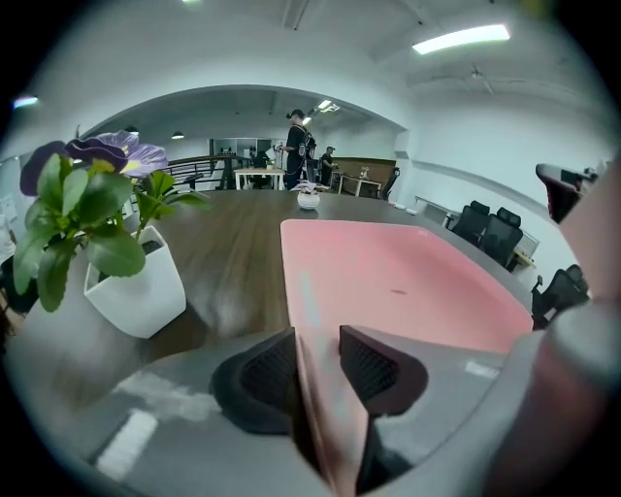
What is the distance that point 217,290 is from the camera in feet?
0.48

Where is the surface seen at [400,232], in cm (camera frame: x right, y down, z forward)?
(21.8, -4.7, 33.4)

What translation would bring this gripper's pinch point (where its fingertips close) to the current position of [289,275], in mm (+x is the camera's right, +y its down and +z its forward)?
(-37, -24, 70)

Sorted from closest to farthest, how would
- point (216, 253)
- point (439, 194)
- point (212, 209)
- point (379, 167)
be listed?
point (216, 253), point (212, 209), point (439, 194), point (379, 167)

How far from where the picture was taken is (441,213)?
2231mm

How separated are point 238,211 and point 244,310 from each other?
0.967 ft

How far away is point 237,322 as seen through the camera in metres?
0.12

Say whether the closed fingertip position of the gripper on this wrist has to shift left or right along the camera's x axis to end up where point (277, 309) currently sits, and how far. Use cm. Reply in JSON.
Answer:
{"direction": "left", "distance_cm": 4.5}

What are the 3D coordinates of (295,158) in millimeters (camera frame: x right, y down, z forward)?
(-249, -1298, 1835)

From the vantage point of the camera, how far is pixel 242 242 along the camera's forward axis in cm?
22.9

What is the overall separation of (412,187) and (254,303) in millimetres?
3660

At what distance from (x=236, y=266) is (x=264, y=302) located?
0.07 metres

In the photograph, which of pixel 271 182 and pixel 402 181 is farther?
pixel 271 182

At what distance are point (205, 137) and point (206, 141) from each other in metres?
0.18

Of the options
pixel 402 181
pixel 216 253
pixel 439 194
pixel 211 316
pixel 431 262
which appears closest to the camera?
pixel 211 316

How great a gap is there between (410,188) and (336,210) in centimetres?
333.0

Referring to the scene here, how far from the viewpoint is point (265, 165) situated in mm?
2786

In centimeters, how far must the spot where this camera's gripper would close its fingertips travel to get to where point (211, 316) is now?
10.9

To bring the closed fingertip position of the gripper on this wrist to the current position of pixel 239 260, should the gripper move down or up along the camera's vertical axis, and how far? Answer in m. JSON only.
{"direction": "up", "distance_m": 0.040}

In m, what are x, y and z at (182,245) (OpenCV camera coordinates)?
(-0.225, -0.011, 0.203)

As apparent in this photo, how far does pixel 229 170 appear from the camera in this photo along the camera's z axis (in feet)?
6.57

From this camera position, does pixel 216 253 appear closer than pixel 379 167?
Yes

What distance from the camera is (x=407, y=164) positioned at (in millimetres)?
2566

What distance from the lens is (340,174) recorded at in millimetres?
4736

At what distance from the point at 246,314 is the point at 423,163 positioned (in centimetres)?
363.8

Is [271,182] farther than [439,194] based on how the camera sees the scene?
Yes

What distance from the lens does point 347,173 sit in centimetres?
468.4
